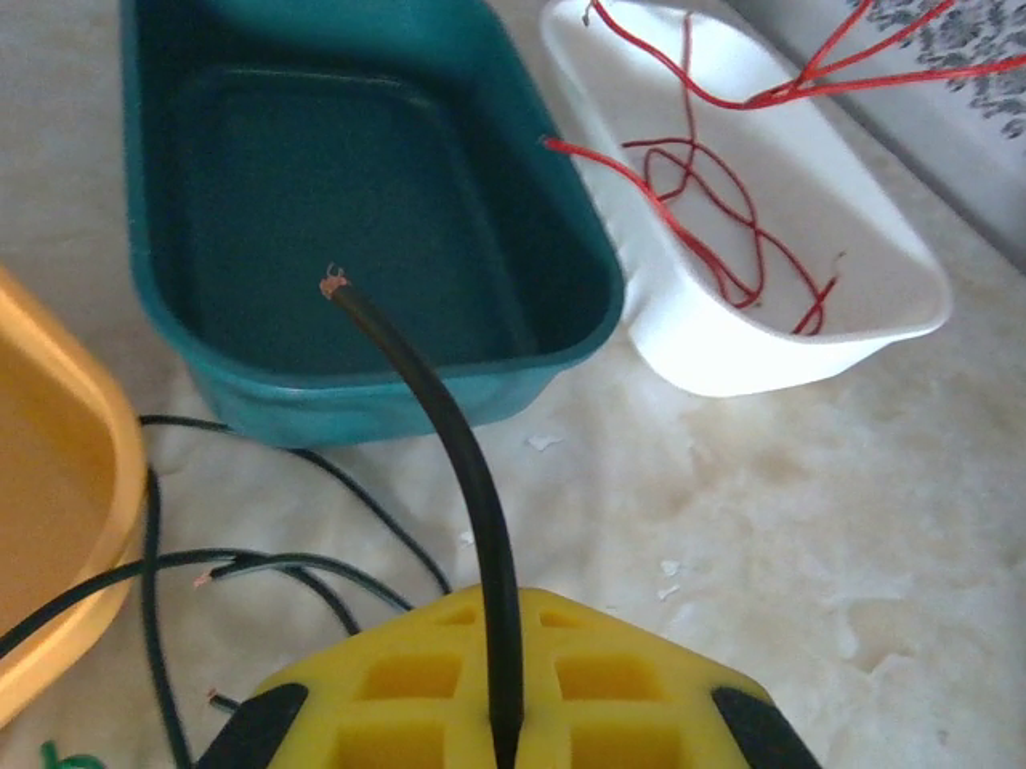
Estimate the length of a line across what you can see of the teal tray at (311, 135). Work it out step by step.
True span ≈ 16.1 cm
Edge pixels: (130, 226), (593, 209)
Span in pixels = √((593 − 130)² + (226 − 209)²) = 463 px
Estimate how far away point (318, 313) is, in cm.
26.2
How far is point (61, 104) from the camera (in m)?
0.28
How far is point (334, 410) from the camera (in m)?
0.19
